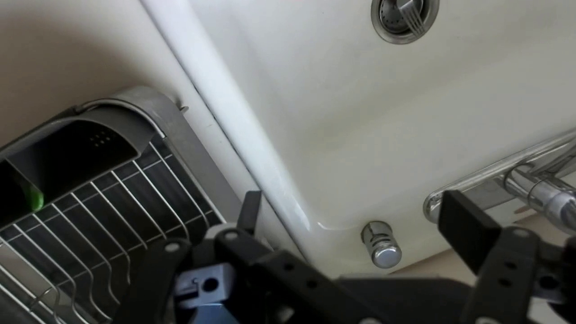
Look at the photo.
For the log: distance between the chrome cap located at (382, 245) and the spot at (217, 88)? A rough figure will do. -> Looks like 29 cm.
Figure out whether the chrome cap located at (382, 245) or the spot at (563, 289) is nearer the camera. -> The spot at (563, 289) is closer.
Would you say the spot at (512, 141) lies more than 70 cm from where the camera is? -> Nope.
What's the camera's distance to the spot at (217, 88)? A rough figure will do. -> The spot at (217, 88) sits about 39 cm away.
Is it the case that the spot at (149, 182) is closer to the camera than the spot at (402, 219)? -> Yep.
